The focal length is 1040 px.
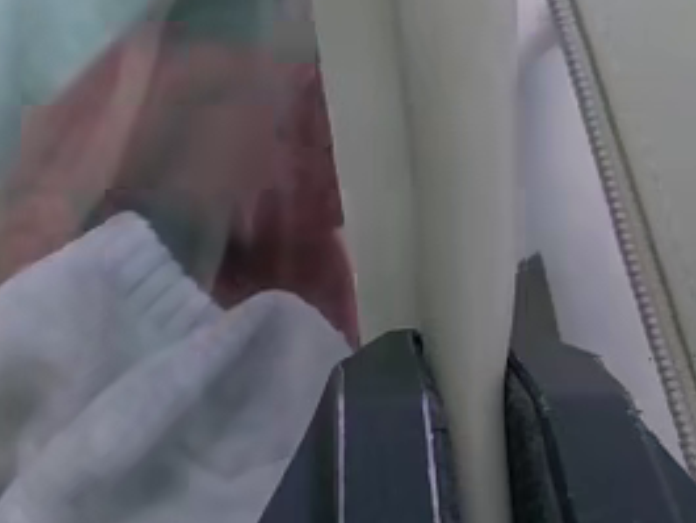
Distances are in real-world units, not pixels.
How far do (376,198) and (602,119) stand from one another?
4.5 centimetres

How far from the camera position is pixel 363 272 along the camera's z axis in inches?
3.76

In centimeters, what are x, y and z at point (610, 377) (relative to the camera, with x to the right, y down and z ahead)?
(1.9, 0.9, 7.7)

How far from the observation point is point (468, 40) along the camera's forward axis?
0.297 feet

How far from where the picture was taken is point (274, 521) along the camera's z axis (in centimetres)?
6.8

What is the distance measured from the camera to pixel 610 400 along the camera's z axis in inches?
2.92

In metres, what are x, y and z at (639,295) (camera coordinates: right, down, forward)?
(0.034, 0.004, 0.120)

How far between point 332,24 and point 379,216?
0.071 ft

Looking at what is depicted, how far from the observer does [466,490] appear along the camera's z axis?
0.243ft

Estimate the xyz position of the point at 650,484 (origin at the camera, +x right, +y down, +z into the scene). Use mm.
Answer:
(20, 15, 67)

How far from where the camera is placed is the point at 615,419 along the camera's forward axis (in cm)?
7.2

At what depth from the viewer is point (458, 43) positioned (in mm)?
90

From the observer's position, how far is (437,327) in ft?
0.270

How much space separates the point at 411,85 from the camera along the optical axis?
0.091m
